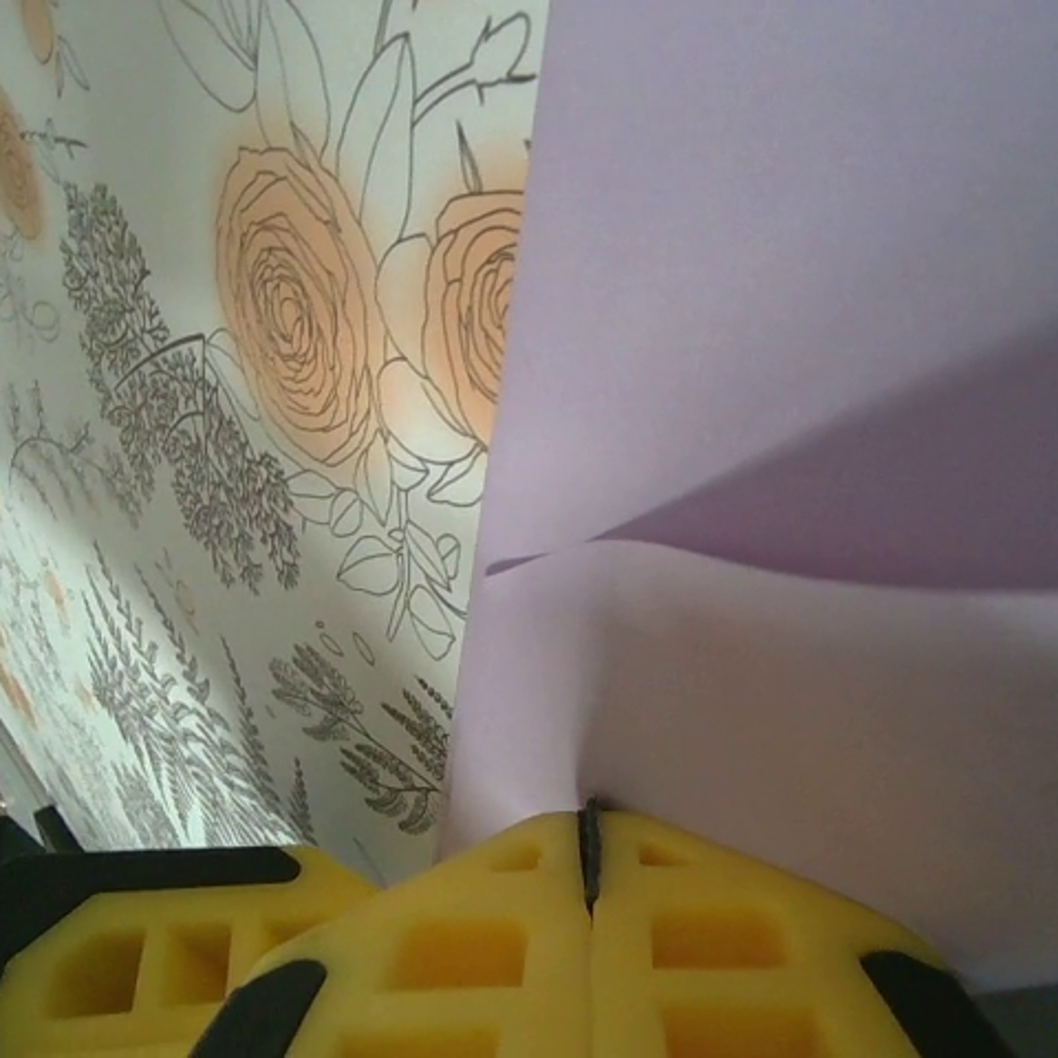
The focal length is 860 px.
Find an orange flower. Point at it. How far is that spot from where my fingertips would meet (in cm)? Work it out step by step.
Where the fingertips would meet: at (592, 856), depth ≈ 9.3 cm
Orange flower: at (294, 252), depth ≈ 10.2 cm
Ahead = object depth - fingertip depth = 10.2 - 9.3 = 0.9 cm
Right of the fingertips ≈ -3.5 cm
Down from the fingertips ≈ -6.8 cm
Straight-line distance = √(ahead² + right² + down²) = √(0.9² + (-3.5)² + (-6.8)²) = 7.7 cm
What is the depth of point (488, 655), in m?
0.098
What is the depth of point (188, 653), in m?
0.185
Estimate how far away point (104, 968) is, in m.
0.108
